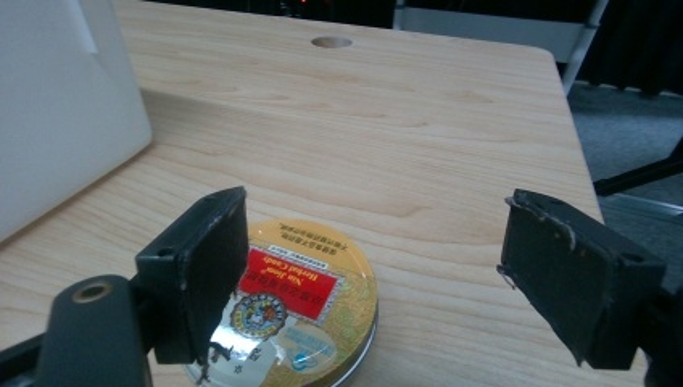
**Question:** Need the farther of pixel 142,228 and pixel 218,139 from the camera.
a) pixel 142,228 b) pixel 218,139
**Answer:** b

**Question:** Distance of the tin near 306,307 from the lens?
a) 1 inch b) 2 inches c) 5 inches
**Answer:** c

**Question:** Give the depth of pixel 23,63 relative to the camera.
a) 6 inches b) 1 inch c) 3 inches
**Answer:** a

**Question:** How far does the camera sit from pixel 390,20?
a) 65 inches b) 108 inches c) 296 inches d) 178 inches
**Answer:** a

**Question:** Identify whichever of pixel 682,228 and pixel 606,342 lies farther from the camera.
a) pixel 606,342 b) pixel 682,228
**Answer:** b

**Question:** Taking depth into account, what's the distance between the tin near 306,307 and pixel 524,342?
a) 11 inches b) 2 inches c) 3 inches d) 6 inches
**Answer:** c

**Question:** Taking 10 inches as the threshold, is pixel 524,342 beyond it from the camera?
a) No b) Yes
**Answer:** a

